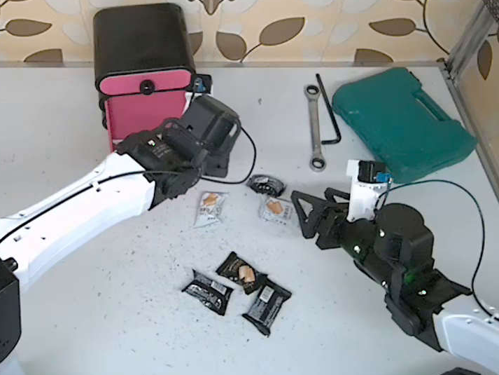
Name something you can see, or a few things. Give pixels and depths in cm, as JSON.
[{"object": "black cookie packet", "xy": [263, 310], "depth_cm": 85.6}, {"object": "black hex key", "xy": [318, 76], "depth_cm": 120.3}, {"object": "green plastic tool case", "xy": [390, 113], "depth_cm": 109.0}]
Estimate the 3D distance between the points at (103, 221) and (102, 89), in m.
0.493
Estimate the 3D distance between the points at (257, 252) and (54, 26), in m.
0.672
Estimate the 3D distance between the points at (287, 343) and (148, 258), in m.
0.273
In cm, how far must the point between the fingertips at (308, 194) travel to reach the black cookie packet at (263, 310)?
20.6
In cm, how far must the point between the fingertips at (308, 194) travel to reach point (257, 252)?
16.1
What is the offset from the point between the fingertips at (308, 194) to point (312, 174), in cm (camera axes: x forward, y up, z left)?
19.0, 1.1, -5.5
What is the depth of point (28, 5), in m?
1.137
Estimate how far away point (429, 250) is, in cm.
64.6
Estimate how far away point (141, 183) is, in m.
0.552
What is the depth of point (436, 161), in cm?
100.5
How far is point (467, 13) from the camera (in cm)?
114.9
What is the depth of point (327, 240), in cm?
75.9
